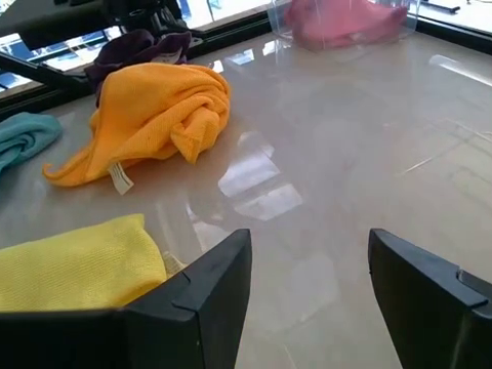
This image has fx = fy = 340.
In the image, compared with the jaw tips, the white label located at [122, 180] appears higher.
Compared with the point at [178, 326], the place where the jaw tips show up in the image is higher.
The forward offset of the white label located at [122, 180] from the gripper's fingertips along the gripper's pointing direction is 212 millimeters.
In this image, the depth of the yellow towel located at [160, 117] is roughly 336 millimeters.
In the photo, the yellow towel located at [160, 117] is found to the left of the gripper.
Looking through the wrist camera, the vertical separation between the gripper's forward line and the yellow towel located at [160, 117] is 3 millimeters up.
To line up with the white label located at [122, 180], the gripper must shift left.
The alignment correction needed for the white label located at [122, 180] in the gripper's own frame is 168 millimeters left and 54 millimeters down.
